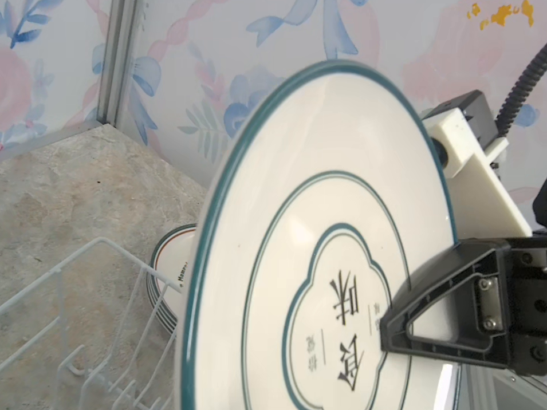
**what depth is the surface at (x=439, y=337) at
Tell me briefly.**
The camera sees the surface at (x=439, y=337) at a depth of 21.4 centimetres.

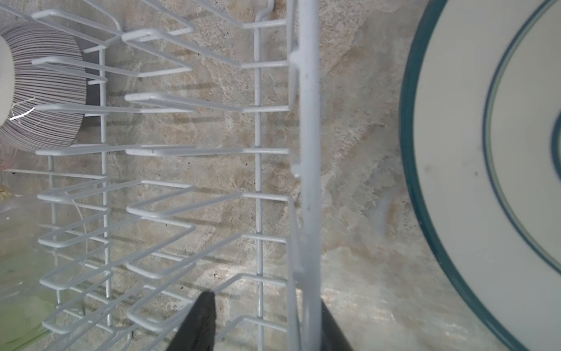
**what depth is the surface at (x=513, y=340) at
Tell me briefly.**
The camera sees the surface at (x=513, y=340) at a depth of 11.4 centimetres.

